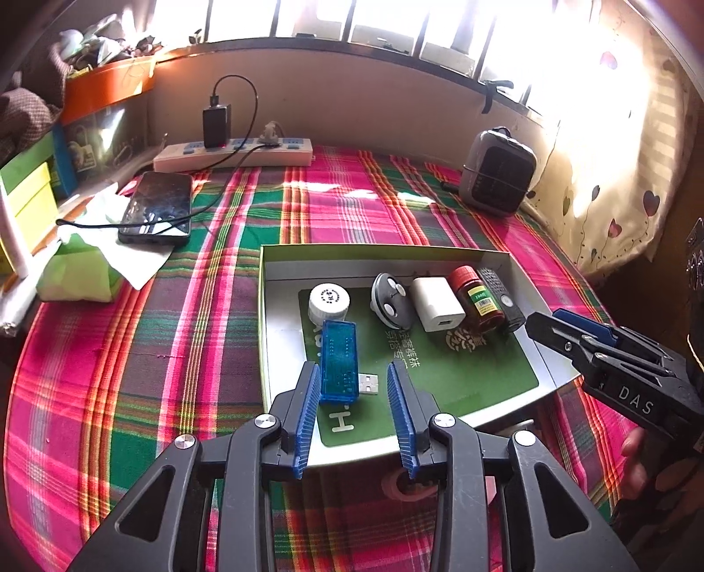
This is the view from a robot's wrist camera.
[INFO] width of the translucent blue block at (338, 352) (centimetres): 2
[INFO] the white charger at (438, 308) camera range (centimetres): 19
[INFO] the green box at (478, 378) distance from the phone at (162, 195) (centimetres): 35
